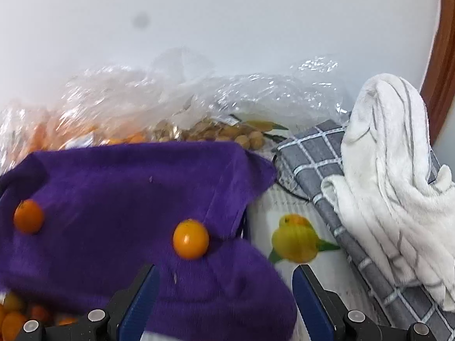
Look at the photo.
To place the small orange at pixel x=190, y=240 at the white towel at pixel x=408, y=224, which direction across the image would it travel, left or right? Right
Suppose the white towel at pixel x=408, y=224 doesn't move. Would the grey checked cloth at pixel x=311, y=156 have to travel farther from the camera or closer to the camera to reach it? Closer
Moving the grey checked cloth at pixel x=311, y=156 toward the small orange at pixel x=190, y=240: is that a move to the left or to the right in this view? Left
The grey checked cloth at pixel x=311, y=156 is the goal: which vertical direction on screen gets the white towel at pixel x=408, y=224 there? Up
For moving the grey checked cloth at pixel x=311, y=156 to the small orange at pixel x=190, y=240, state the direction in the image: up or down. Down
